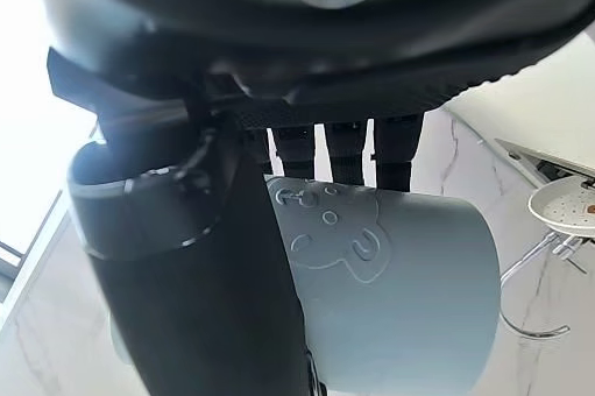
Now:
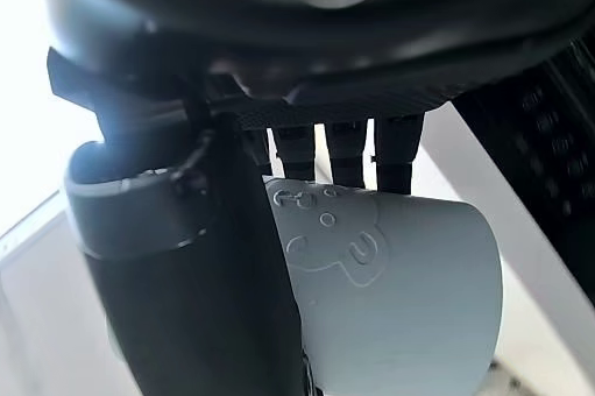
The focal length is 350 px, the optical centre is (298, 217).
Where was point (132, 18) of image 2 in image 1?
on the gripper
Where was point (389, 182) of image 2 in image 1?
on the gripper
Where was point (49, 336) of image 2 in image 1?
hidden
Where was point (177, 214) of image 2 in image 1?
on the gripper
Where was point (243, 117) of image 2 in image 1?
on the gripper
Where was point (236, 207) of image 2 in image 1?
on the gripper
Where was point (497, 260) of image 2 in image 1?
moved
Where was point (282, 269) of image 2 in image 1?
on the gripper
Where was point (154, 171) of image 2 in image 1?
on the gripper
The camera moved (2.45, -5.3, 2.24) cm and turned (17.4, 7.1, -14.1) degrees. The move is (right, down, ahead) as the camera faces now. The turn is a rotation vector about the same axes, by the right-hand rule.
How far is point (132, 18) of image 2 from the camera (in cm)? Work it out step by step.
Match in image 1: it moves with the camera, so can't triangulate
Depth ≈ 5.0 cm
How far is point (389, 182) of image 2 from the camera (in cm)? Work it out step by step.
Match in image 1: it moves with the camera, so can't triangulate
Depth ≈ 13.8 cm
